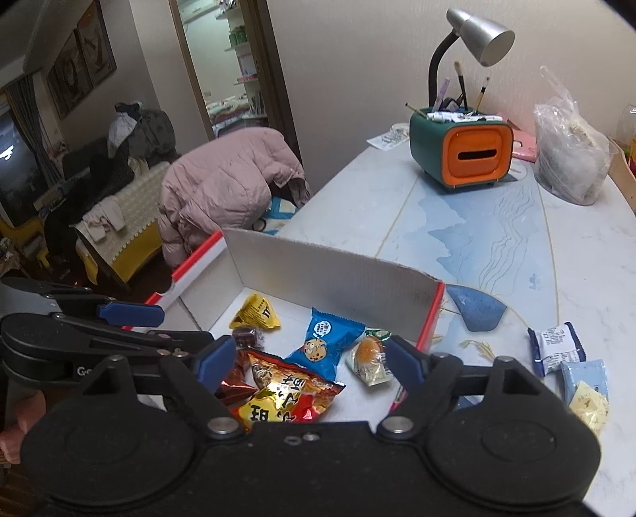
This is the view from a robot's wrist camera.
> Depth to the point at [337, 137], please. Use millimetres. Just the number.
1142
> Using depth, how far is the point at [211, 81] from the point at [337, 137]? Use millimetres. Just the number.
2780
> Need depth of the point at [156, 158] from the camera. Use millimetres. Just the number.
1624
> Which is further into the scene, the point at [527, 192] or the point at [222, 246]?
point at [527, 192]
